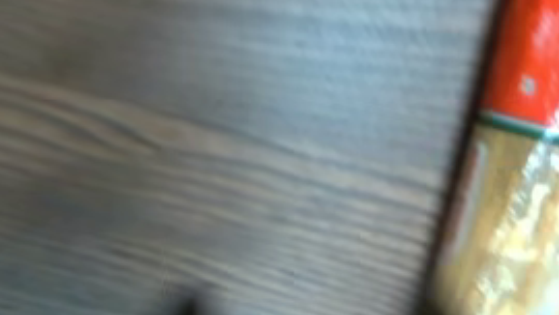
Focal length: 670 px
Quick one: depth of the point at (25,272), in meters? about 0.264m
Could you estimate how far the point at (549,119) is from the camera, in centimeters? about 24.3cm
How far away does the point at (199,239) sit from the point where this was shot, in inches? about 10.6in
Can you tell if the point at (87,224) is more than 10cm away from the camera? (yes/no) yes
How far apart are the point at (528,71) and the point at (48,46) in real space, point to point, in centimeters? about 17.9cm
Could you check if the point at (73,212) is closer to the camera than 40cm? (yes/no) yes
